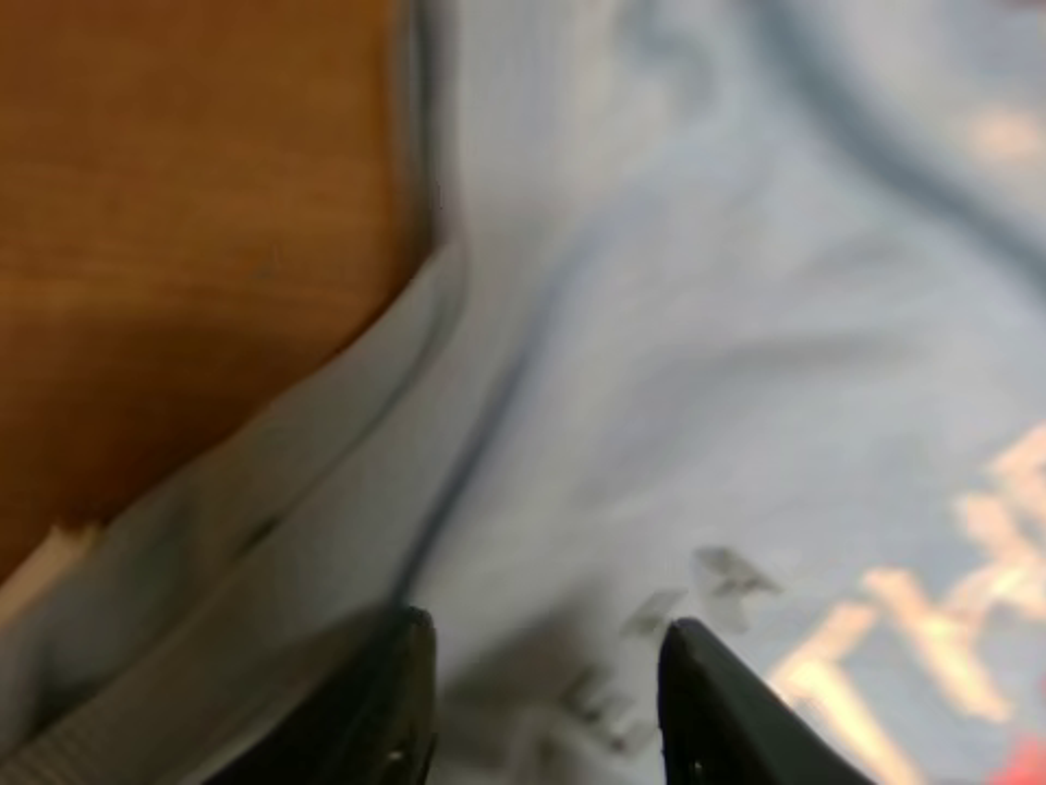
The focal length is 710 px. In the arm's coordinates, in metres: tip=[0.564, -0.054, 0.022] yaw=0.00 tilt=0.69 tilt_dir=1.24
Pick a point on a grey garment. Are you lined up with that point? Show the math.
Grey garment: pixel (763, 302)
Spot straight below the gripper: (514, 626)
Error right in the picture ≈ 0.049 m
Error up in the picture ≈ 0.060 m
Picture right, in the arm's axes = (cos(yaw), sin(yaw)) = (cos(0.00), sin(0.00)) = (1.000, 0.000)
Picture up, in the arm's axes = (-sin(yaw), cos(yaw)) = (0.000, 1.000)
Move = error right × picture right + error up × picture up = 0.049 × (1.000, 0.000) + 0.060 × (0.000, 1.000) = (0.049, 0.060) m
Goal = tip + move = (0.564, -0.054) + (0.049, 0.060) = (0.613, 0.006) m
Length of the move = √(0.049² + 0.060²) = 0.077 m
Lined up (within 0.02 m)? 0.077 ≥ 0.02, so no
